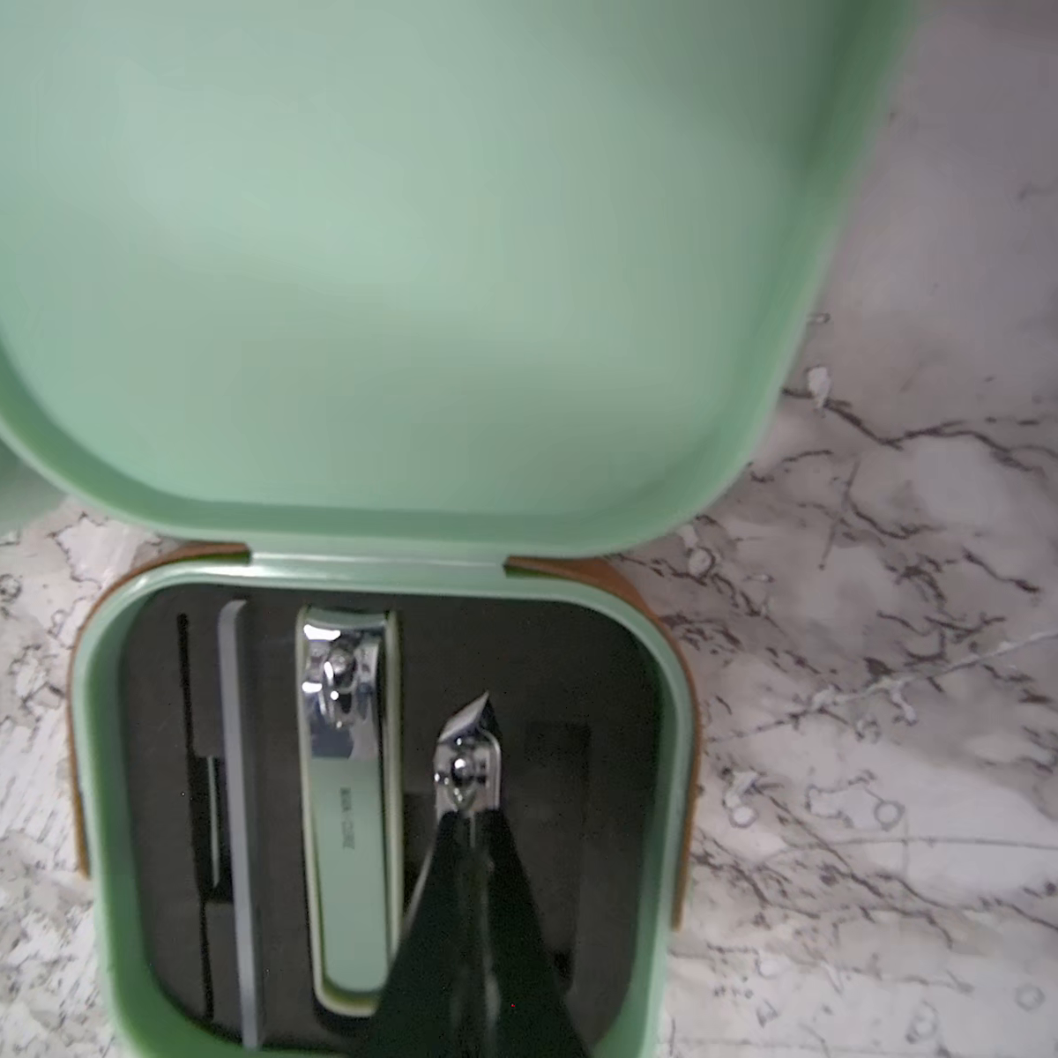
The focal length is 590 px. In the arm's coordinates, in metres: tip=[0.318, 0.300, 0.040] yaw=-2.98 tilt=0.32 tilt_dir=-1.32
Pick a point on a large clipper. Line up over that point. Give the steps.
Large clipper: at (351, 807)
Going straight down, the gripper lands at: (481, 801)
Gap right in the picture ≈ -0.024 m
Gap up in the picture ≈ -0.002 m
Picture right, in the arm's axes = (cos(yaw), sin(yaw)) = (cos(-2.98), sin(-2.98)) = (-0.987, -0.161)
Picture up, in the arm's axes = (-sin(yaw), cos(yaw)) = (0.161, -0.987)
Move = gap right × picture right + gap up × picture up = -0.024 × (-0.987, -0.161) + (-0.002) × (0.161, -0.987) = (0.023, 0.006) m
Target = tip + move = (0.318, 0.300) + (0.023, 0.006) = (0.341, 0.306) m
Distance to move = √(0.023² + 0.006²) = 0.024 m
Lined up before moving (within 0.02 m)? 0.024 ≥ 0.02, so no
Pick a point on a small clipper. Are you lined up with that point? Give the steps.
Small clipper: at (464, 751)
Going straight down, the gripper lands at: (481, 801)
Gap right in the picture ≈ -0.003 m
Gap up in the picture ≈ 0.009 m
Picture right, in the arm's axes = (cos(yaw), sin(yaw)) = (cos(-2.98), sin(-2.98)) = (-0.987, -0.161)
Picture up, in the arm's axes = (-sin(yaw), cos(yaw)) = (0.161, -0.987)
Move = gap right × picture right + gap up × picture up = -0.003 × (-0.987, -0.161) + 0.009 × (0.161, -0.987) = (0.004, -0.008) m
Target = tip + move = (0.318, 0.300) + (0.004, -0.008) = (0.322, 0.292) m
Distance to move = √(0.004² + (-0.008)²) = 0.009 m
Lined up (within 0.02 m)? 0.009 < 0.02, so yes
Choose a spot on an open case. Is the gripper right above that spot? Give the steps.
Open case: at (99, 778)
Going straight down, the gripper lands at: (481, 801)
Gap right in the picture ≈ -0.069 m
Gap up in the picture ≈ 0.003 m
Picture right, in the arm's axes = (cos(yaw), sin(yaw)) = (cos(-2.98), sin(-2.98)) = (-0.987, -0.161)
Picture up, in the arm's axes = (-sin(yaw), cos(yaw)) = (0.161, -0.987)
Move = gap right × picture right + gap up × picture up = -0.069 × (-0.987, -0.161) + 0.003 × (0.161, -0.987) = (0.069, 0.008) m
Target = tip + move = (0.318, 0.300) + (0.069, 0.008) = (0.387, 0.308) m
Distance to move = √(0.069² + 0.008²) = 0.069 m
Lined up (within 0.02 m)? 0.069 ≥ 0.02, so no
